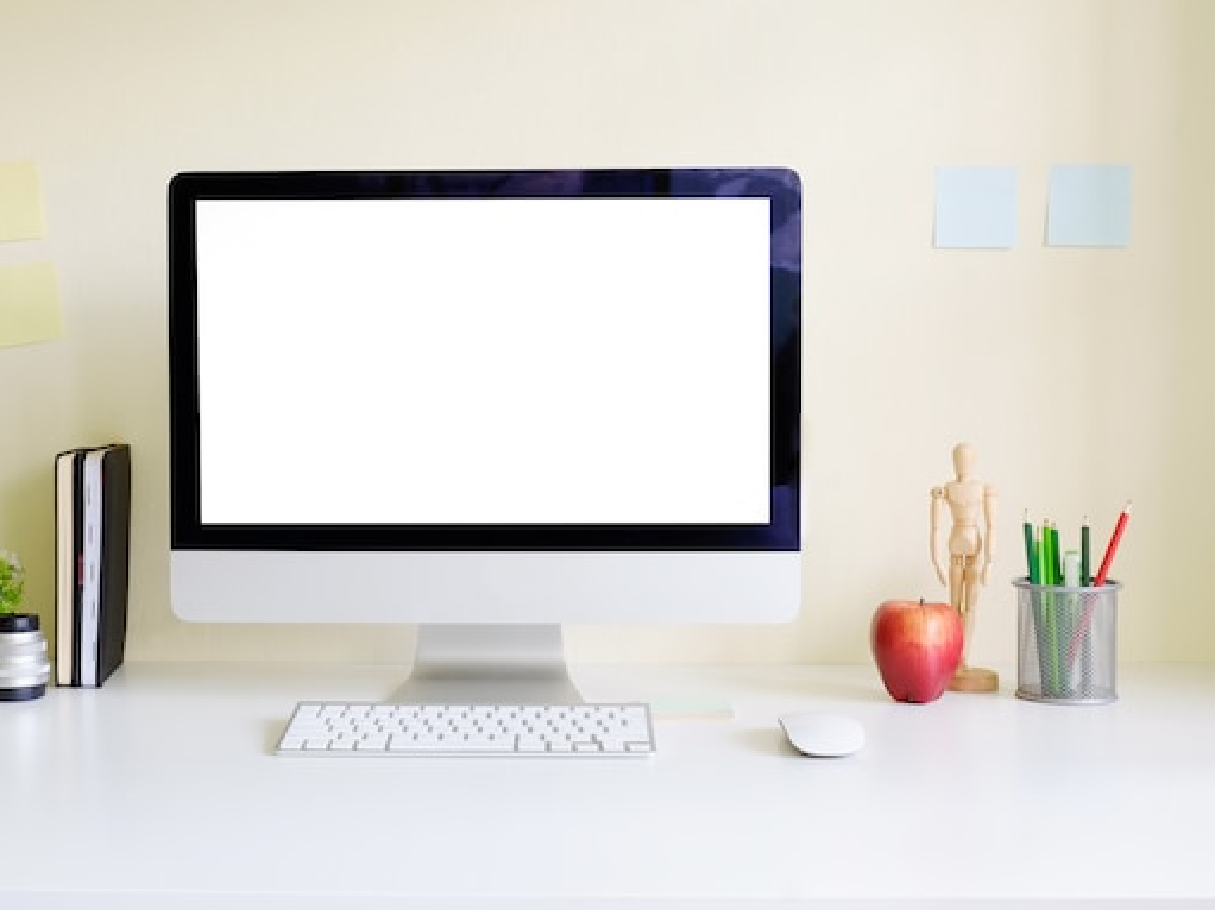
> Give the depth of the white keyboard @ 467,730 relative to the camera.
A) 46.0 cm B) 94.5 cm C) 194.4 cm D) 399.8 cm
C
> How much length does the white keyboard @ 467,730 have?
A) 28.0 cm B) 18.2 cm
A
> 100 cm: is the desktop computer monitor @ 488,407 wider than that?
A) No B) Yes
A
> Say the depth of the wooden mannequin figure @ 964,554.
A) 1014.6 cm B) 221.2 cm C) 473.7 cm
B
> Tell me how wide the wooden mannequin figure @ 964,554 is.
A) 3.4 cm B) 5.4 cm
B
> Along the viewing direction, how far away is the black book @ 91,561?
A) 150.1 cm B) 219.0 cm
B
